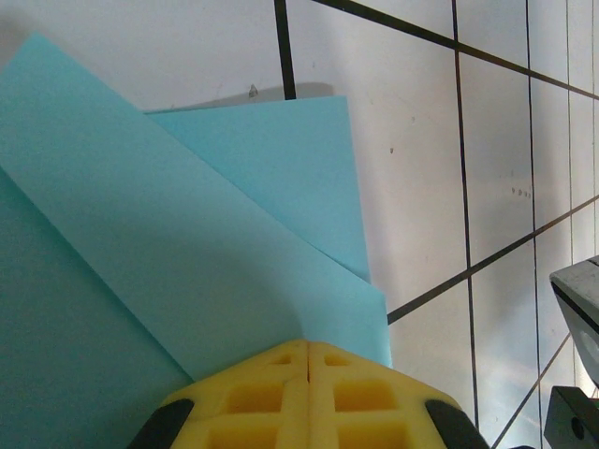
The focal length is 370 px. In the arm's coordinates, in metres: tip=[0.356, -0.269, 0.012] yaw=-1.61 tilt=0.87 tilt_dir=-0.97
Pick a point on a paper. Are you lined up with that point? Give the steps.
Paper: at (188, 233)
Going straight down, the gripper lands at: (292, 357)
Error right in the picture ≈ -0.031 m
Error up in the picture ≈ 0.032 m
Picture right, in the arm's axes = (cos(yaw), sin(yaw)) = (cos(-1.61), sin(-1.61)) = (-0.039, -0.999)
Picture up, in the arm's axes = (-sin(yaw), cos(yaw)) = (0.999, -0.039)
Move = error right × picture right + error up × picture up = -0.031 × (-0.039, -0.999) + 0.032 × (0.999, -0.039) = (0.033, 0.030) m
Goal = tip + move = (0.356, -0.269) + (0.033, 0.030) = (0.389, -0.239) m
Distance to move = √(0.033² + 0.030²) = 0.045 m
Lined up (within 0.02 m)? 0.045 ≥ 0.02, so no
